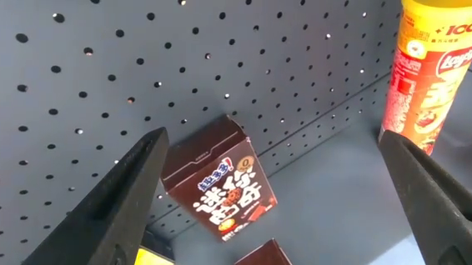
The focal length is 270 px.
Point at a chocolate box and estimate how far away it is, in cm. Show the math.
Pixel: (214, 180)
Edge pixels: (182, 205), (255, 155)
Span in the image = √((255 − 182)² + (205 − 155)²) = 88 px
True span ≈ 8.9 cm
Depth = focal length × true span ÷ span in the image = 270 × 8.9 ÷ 88 = 27.3 cm
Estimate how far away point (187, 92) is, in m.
0.251
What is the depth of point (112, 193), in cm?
8.6
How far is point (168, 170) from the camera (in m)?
0.265
